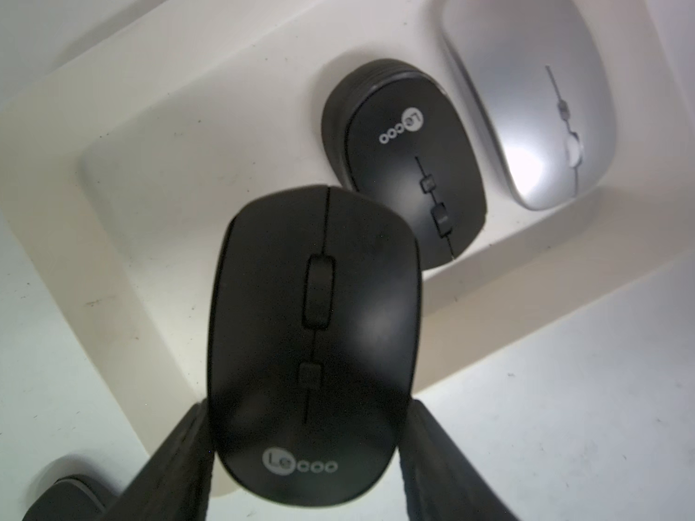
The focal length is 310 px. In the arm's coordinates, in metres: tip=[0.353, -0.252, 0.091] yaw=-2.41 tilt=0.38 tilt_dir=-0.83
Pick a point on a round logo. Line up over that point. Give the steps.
Round logo: at (280, 464)
Where the gripper would land: (312, 414)
Error right in the image ≈ -0.009 m
Error up in the image ≈ -0.008 m
Image right, in the arm's axes = (cos(yaw), sin(yaw)) = (cos(-2.41), sin(-2.41)) = (-0.744, -0.668)
Image up, in the arm's axes = (-sin(yaw), cos(yaw)) = (0.668, -0.744)
Move = error right × image right + error up × image up = -0.009 × (-0.744, -0.668) + (-0.008) × (0.668, -0.744) = (0.001, 0.012) m
New position = tip + move = (0.353, -0.252) + (0.001, 0.012) = (0.354, -0.240) m
Distance to move = √(0.001² + 0.012²) = 0.012 m
Already lined up (within 0.02 m)? 0.012 < 0.02, so yes
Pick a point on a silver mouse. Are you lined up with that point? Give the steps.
Silver mouse: at (516, 31)
Where the gripper would land: (312, 414)
Error right in the image ≈ 0.100 m
Error up in the image ≈ 0.138 m
Image right, in the arm's axes = (cos(yaw), sin(yaw)) = (cos(-2.41), sin(-2.41)) = (-0.744, -0.668)
Image up, in the arm's axes = (-sin(yaw), cos(yaw)) = (0.668, -0.744)
Move = error right × image right + error up × image up = 0.100 × (-0.744, -0.668) + 0.138 × (0.668, -0.744) = (0.018, -0.169) m
New position = tip + move = (0.353, -0.252) + (0.018, -0.169) = (0.371, -0.421) m
Distance to move = √(0.018² + (-0.169)²) = 0.170 m
Lined up (within 0.02 m)? 0.170 ≥ 0.02, so no
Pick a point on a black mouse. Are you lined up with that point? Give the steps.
Black mouse: at (317, 285)
Where the gripper would land: (312, 414)
Error right in the image ≈ 0.002 m
Error up in the image ≈ 0.038 m
Image right, in the arm's axes = (cos(yaw), sin(yaw)) = (cos(-2.41), sin(-2.41)) = (-0.744, -0.668)
Image up, in the arm's axes = (-sin(yaw), cos(yaw)) = (0.668, -0.744)
Move = error right × image right + error up × image up = 0.002 × (-0.744, -0.668) + 0.038 × (0.668, -0.744) = (0.024, -0.030) m
New position = tip + move = (0.353, -0.252) + (0.024, -0.030) = (0.377, -0.282) m
Distance to move = √(0.024² + (-0.030)²) = 0.038 m
Lined up (within 0.02 m)? 0.038 ≥ 0.02, so no
